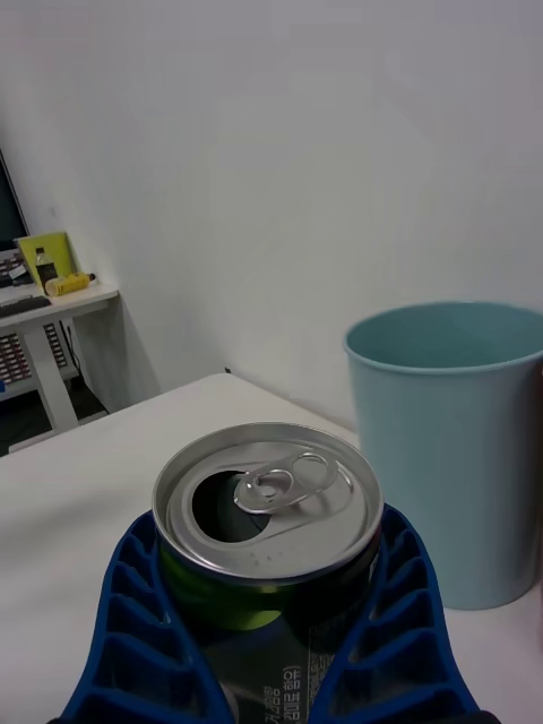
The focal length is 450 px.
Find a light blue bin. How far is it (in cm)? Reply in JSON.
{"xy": [451, 421], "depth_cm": 29.9}
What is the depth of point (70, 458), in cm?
72.0
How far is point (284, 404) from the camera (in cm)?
77.5
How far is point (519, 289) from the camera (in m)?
0.390
